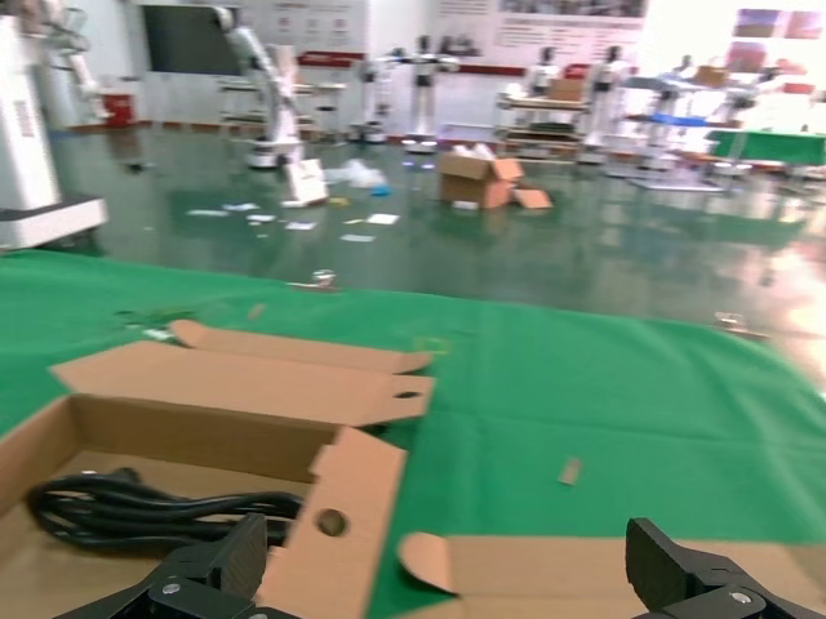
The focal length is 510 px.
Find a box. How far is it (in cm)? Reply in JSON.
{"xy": [471, 179], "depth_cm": 404.9}
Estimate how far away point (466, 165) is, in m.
4.042
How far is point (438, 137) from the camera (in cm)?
565.2
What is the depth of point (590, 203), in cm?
432.3
